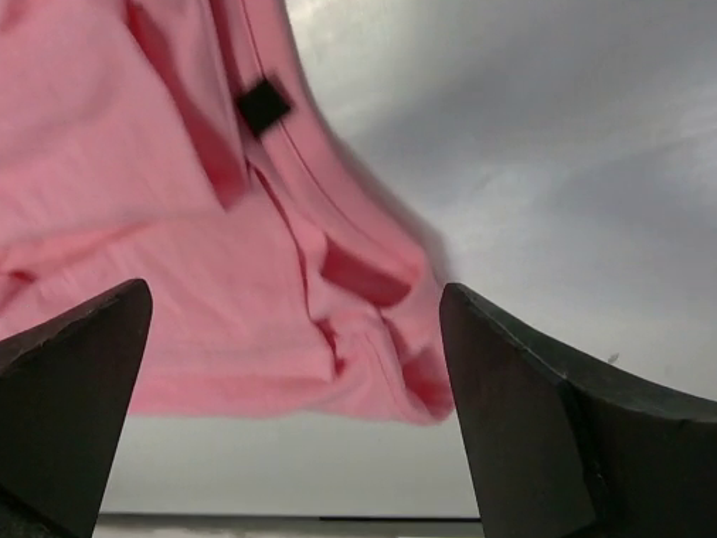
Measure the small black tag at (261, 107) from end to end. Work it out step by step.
Physical span ≈ 1.4 cm
Edges: (247, 90), (274, 122)
Apparent span = sqrt((274 - 247)^2 + (122 - 90)^2) = 42 px
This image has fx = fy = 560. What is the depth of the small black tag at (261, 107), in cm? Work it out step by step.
Depth = focal length * physical span / apparent span = 560 * 1.4 / 42 = 18.7 cm
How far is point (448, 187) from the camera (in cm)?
18.8
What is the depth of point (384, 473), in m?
0.270
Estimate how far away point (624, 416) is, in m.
0.063
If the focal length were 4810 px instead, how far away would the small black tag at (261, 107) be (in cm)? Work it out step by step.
Depth = focal length * physical span / apparent span = 4810 * 1.4 / 42 = 160.3 cm
